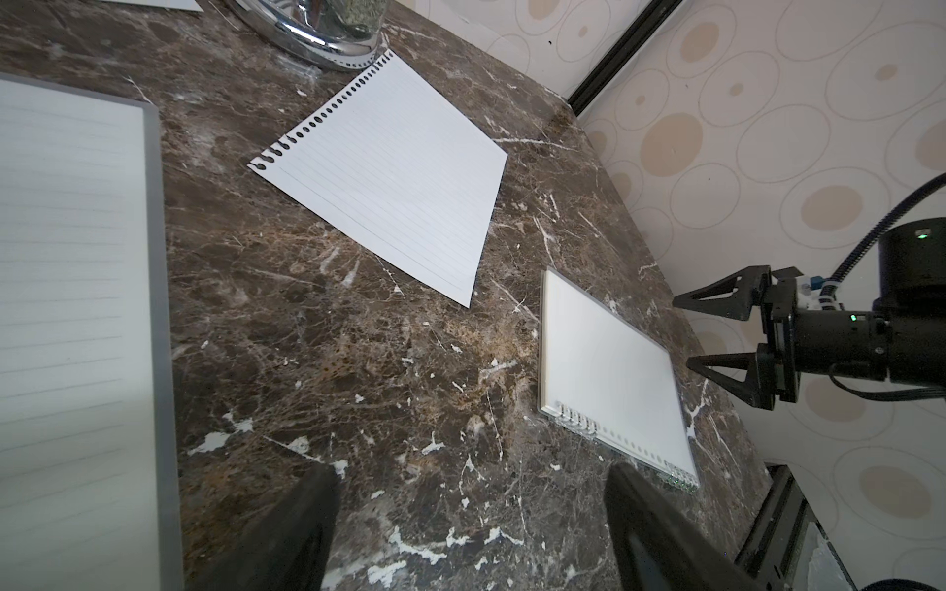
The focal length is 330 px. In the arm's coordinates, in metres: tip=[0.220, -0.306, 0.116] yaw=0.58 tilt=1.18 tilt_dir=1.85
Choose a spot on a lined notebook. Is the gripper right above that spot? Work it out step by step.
Lined notebook: pixel (609, 384)
Where the gripper would land: (348, 508)
Gap right in the picture ≈ 0.238 m
Gap up in the picture ≈ 0.108 m
Picture right, in the arm's axes = (cos(yaw), sin(yaw)) = (cos(0.58), sin(0.58)) = (0.836, 0.548)
Picture up, in the arm's axes = (-sin(yaw), cos(yaw)) = (-0.548, 0.836)
Move = gap right × picture right + gap up × picture up = 0.238 × (0.836, 0.548) + 0.108 × (-0.548, 0.836) = (0.140, 0.221) m
Goal = tip + move = (0.220, -0.306) + (0.140, 0.221) = (0.360, -0.085) m
Distance to move = √(0.140² + 0.221²) = 0.262 m
Lined up (within 0.02 m)? 0.262 ≥ 0.02, so no
